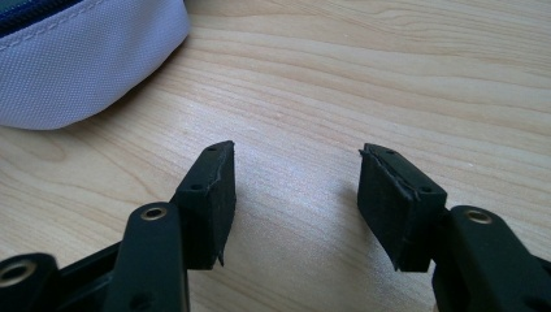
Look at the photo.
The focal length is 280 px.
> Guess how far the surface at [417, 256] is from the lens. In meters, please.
0.071 meters
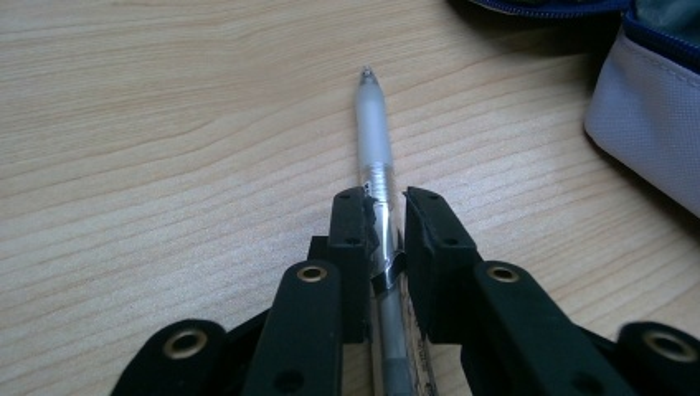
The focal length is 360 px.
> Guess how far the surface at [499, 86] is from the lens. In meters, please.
0.155 meters
